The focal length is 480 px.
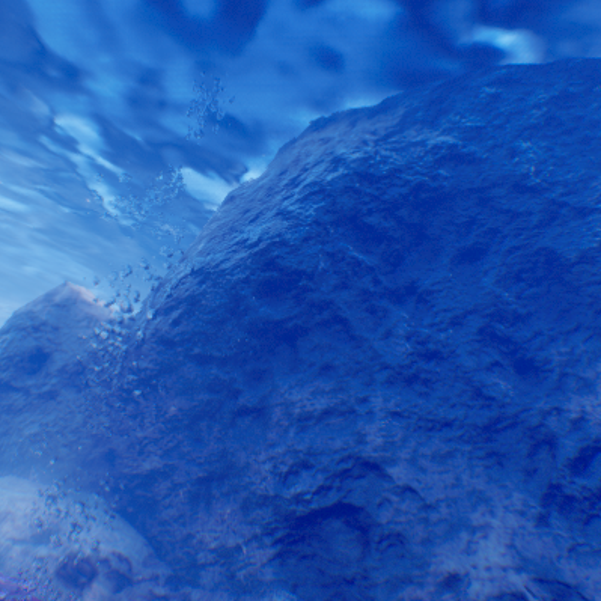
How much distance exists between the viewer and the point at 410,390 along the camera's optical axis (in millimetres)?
7899

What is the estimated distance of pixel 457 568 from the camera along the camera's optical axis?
656 centimetres

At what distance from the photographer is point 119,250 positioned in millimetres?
17810

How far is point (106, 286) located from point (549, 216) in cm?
1864

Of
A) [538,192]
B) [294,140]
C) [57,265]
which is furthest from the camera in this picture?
[57,265]

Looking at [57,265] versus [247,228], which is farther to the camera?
[57,265]

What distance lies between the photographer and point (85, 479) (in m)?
8.27

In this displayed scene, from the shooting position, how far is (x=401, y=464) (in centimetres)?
735

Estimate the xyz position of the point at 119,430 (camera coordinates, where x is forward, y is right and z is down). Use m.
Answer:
(8.16, -3.07, 2.15)

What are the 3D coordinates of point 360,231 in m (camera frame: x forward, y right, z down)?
(8.54, 1.01, -1.25)

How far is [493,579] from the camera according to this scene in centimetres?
635

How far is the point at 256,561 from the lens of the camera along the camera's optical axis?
6.92m

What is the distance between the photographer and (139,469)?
8.02 meters

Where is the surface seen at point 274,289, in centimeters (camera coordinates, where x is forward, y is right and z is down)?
(833, -47, -22)

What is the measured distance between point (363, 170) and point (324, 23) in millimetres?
2740

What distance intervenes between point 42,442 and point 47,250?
42.7 feet

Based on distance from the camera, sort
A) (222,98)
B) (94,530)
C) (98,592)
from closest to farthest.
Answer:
1. (98,592)
2. (94,530)
3. (222,98)

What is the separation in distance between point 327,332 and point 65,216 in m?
12.0

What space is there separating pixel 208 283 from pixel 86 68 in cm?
576

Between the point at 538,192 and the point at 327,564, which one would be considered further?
the point at 538,192

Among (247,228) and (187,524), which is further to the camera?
(247,228)

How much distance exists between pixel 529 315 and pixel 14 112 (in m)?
12.2

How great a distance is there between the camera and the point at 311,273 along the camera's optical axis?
27.1ft
